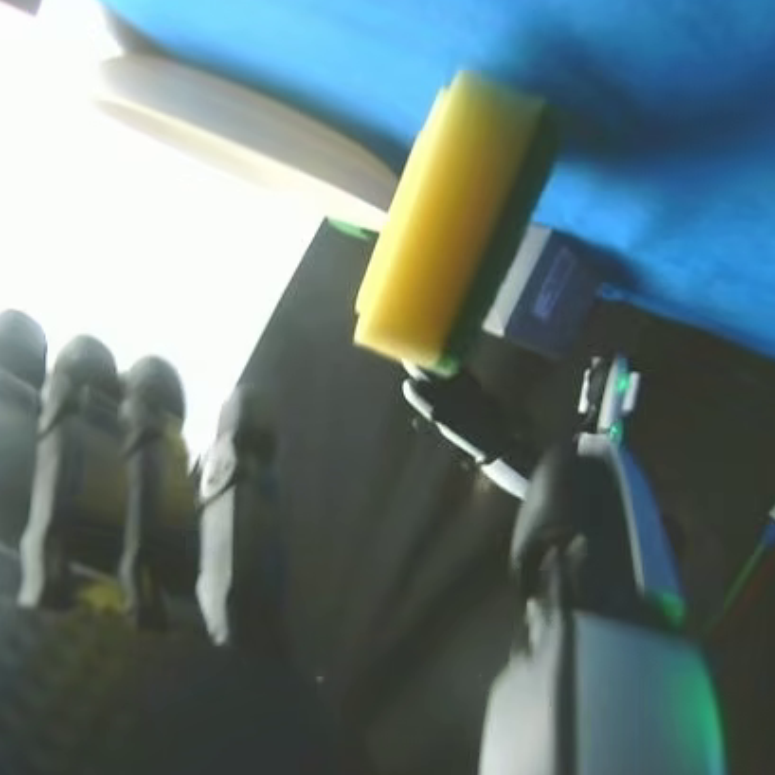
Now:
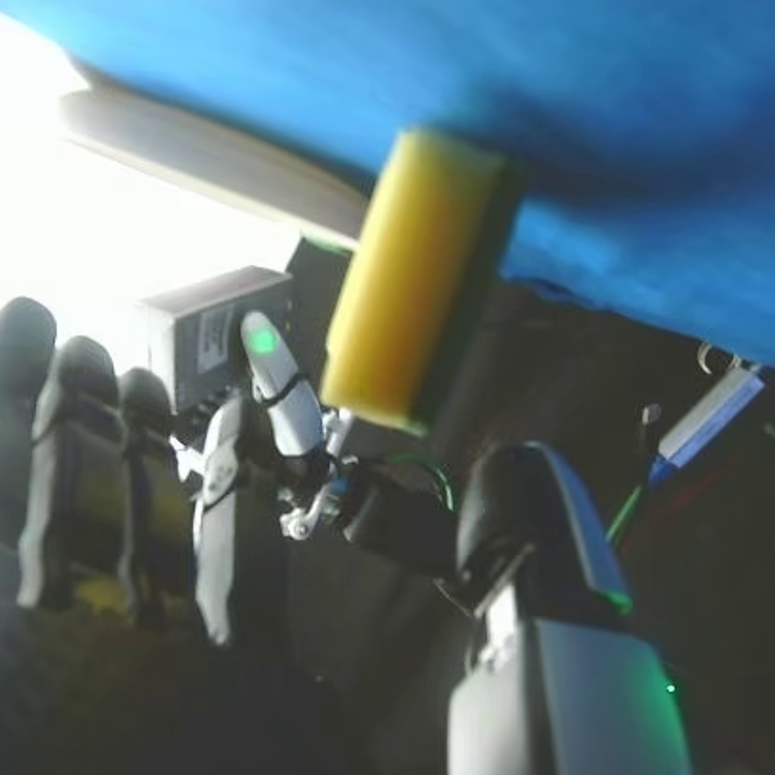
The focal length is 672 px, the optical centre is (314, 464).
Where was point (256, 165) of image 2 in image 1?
[290, 132]
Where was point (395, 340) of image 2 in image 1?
[433, 278]
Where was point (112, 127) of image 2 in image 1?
[151, 91]
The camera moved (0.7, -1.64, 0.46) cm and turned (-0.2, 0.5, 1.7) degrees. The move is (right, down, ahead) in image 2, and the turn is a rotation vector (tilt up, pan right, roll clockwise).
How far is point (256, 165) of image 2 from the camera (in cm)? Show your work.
Match in image 1: (290, 132)
Lens distortion: too large to triangulate
Depth: about 25.1 cm
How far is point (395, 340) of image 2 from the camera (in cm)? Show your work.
Match in image 1: (433, 278)
Lens distortion: small
Without the rotation = (433, 278) rotated by (0.2, -0.5, -1.7) degrees = (421, 272)
Shift in y = 272 - 340 = -68 px
Pixels from centre = 272 - 464 = -192 px
Depth = (focal length * move down - pixels from centre * move ahead) / shift = (672 * (-1.64) - (-192) * 0.46) / (-68) = (-1102.08 - (-88.32)) / (-68) = -1013.76 / (-68) = 14.9 cm
